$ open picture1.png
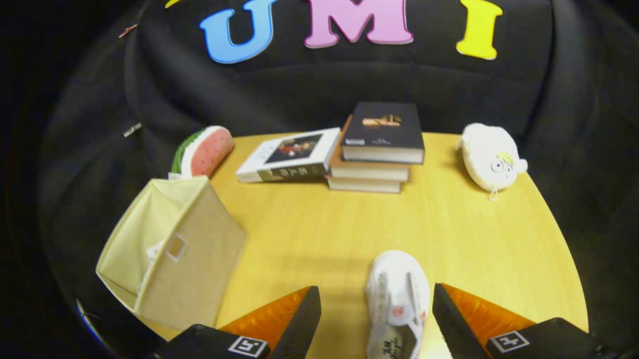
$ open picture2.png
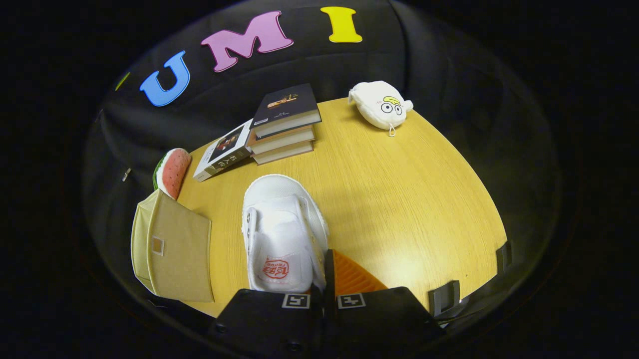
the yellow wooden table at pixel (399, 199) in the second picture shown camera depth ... 0.29 m
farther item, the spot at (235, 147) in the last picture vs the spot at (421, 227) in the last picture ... The spot at (235, 147) in the last picture
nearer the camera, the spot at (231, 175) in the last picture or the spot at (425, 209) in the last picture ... The spot at (425, 209) in the last picture
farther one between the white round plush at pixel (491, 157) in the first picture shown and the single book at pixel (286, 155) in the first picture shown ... The single book
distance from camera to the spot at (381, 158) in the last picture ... 0.36 m
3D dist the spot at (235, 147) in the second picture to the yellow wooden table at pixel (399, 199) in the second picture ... 0.42 m
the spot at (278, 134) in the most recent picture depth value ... 0.36 m
